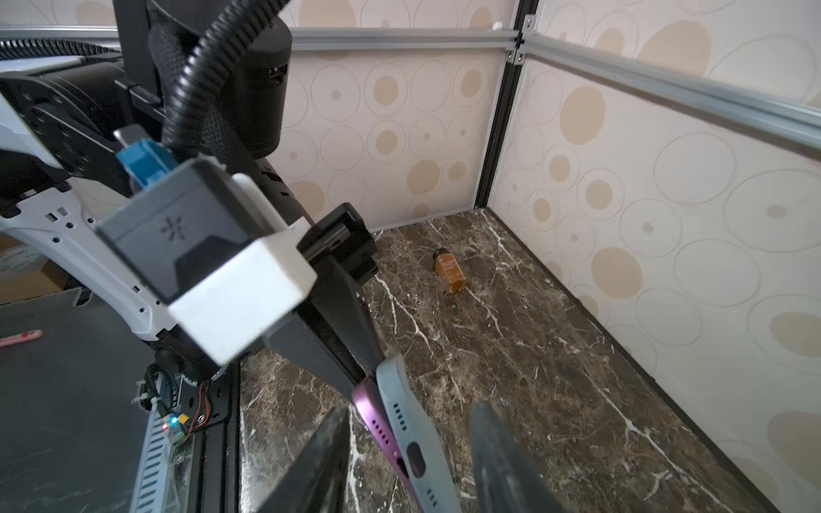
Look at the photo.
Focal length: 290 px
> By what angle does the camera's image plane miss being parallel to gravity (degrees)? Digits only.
44
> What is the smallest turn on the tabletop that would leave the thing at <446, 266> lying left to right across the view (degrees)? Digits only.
69
